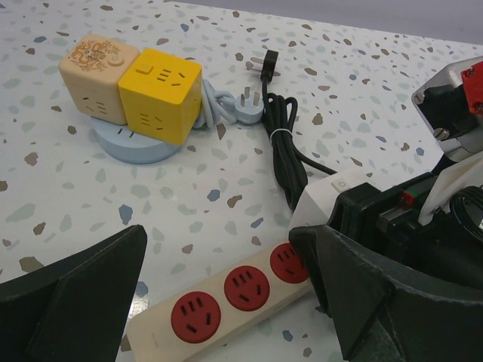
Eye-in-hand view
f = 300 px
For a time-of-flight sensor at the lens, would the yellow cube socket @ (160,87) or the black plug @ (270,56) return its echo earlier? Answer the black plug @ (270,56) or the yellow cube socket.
the yellow cube socket

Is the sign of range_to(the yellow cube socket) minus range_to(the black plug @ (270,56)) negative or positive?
negative

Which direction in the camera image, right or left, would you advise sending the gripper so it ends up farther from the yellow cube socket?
right

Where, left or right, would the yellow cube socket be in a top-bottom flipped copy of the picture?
left

